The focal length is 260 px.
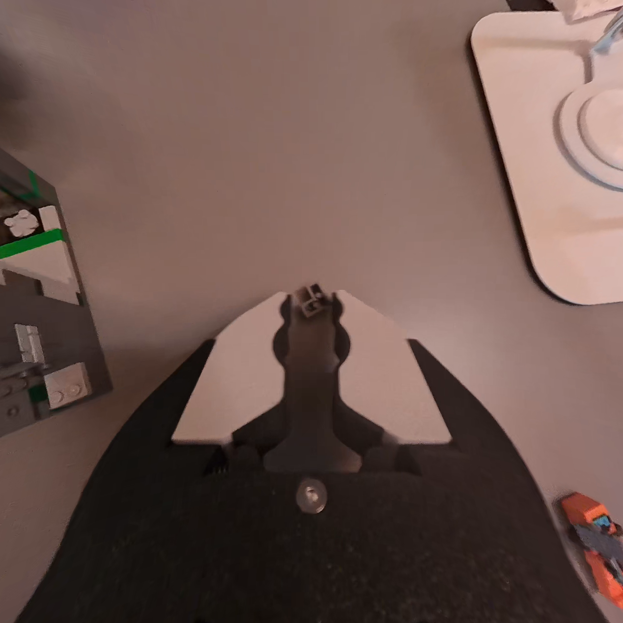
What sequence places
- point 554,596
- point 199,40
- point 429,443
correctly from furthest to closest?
point 199,40, point 429,443, point 554,596

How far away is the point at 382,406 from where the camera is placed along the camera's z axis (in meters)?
0.07

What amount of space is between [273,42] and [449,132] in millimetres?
141

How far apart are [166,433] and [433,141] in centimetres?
22.0

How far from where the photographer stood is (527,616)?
0.04 m

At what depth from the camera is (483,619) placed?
0.120ft

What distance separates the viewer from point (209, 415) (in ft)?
0.22

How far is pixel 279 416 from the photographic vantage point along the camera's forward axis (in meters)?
0.07

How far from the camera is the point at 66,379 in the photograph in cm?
12.5

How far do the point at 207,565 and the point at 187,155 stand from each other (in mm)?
199

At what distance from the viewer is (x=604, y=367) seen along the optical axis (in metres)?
0.15

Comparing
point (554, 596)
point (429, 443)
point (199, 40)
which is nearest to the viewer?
point (554, 596)

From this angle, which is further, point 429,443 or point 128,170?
point 128,170

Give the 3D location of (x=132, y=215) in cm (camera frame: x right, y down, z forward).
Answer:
(-10.8, -5.8, 15.7)

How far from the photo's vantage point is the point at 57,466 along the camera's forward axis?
5.12 inches

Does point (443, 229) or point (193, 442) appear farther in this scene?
point (443, 229)

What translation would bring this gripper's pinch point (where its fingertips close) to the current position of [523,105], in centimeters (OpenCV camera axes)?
(14.8, -13.6, 3.9)

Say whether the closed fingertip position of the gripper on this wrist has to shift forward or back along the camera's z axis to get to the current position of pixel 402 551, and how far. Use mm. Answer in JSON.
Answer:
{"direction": "back", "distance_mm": 101}

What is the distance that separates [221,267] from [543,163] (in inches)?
8.75

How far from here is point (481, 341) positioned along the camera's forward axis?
154 mm

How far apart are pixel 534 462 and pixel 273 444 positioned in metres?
0.15

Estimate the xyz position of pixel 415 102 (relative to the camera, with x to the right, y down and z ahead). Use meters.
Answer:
(0.074, -0.147, 0.184)

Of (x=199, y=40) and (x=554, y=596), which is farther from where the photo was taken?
(x=199, y=40)

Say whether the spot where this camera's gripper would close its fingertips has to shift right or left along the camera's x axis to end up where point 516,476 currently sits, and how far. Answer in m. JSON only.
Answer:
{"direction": "right", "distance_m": 0.044}

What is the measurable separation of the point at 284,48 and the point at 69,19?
150 mm

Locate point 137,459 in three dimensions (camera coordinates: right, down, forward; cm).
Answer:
(-3.9, 3.3, 5.9)

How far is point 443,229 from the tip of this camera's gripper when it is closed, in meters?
0.10
